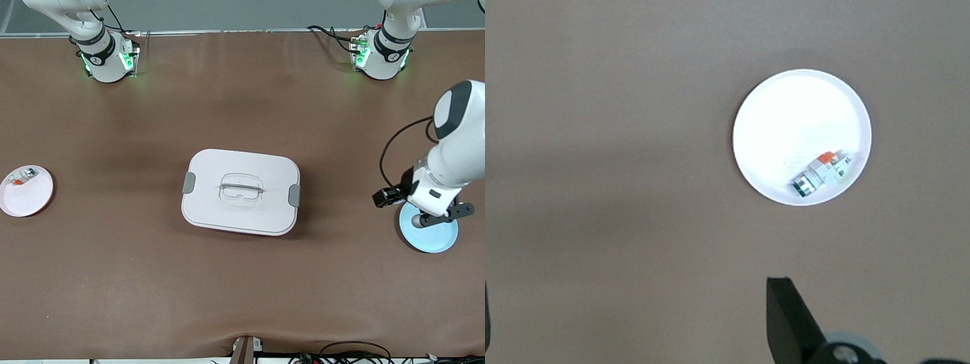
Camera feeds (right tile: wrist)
breadth of the pink plate at (x=783, y=133): 187 millimeters
depth of the pink plate at (x=783, y=133): 641 millimeters
